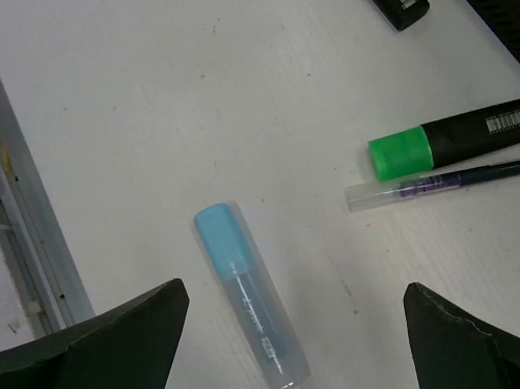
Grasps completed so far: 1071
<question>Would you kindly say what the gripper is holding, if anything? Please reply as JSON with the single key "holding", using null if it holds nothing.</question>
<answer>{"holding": null}</answer>
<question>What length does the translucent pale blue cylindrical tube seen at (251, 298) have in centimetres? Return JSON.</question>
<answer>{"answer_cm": 12.1}</answer>
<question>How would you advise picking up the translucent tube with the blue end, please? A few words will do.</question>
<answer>Grip gently across its narrow sides</answer>
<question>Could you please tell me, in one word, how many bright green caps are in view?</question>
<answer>One</answer>
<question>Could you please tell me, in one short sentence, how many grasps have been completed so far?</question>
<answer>So far, 1071 grasps have been completed.</answer>
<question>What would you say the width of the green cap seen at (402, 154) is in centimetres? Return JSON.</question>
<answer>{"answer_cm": 3.3}</answer>
